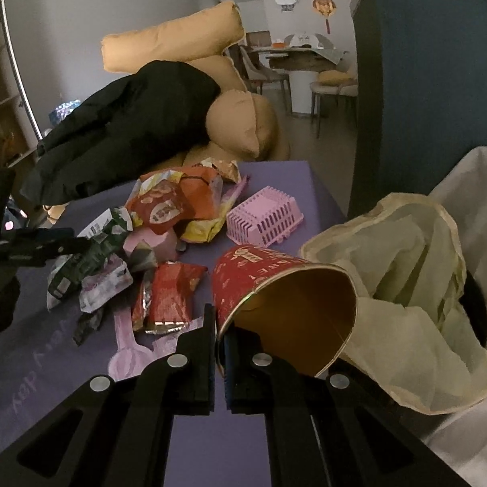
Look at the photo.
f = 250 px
Pushing the cream bin bag at pixel 412,269 leftward: does that bring it nearer the image centre? Yes
To move the white-lined bin at pixel 409,314 away from the middle of the image, do I slide it right or left? Right
